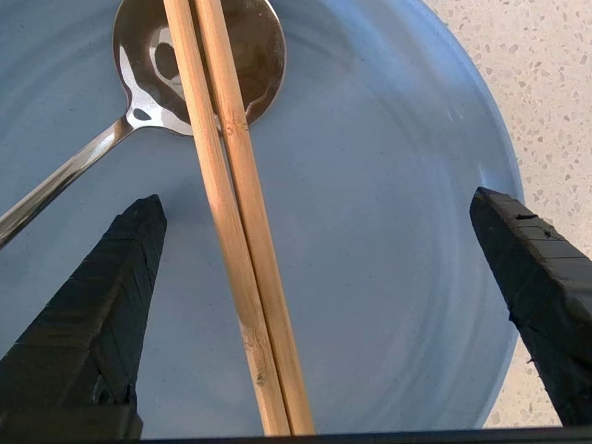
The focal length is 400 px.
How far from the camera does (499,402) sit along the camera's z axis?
0.183m

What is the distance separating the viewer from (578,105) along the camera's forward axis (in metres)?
0.187

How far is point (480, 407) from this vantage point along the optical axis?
15.9 cm

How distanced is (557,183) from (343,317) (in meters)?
0.119

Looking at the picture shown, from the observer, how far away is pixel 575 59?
0.185m

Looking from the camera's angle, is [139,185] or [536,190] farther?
[536,190]

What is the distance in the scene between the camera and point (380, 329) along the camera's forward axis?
0.528 feet

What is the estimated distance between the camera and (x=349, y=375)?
16.0 cm

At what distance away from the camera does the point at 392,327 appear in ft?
0.529

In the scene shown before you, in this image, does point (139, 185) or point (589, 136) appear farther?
point (589, 136)

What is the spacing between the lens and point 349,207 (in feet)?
0.464

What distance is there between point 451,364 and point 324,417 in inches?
2.19

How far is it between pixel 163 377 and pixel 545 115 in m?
0.192

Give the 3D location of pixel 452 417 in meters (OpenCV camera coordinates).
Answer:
(0.063, 0.079, 0.162)

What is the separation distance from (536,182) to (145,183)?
16.6 cm

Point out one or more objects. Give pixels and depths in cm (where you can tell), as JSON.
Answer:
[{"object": "blue plate", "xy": [384, 278], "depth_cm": 15.5}, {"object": "silver spoon", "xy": [150, 81]}]

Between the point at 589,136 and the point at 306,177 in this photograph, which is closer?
the point at 306,177

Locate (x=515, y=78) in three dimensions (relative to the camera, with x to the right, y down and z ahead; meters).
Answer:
(0.095, -0.062, 0.176)
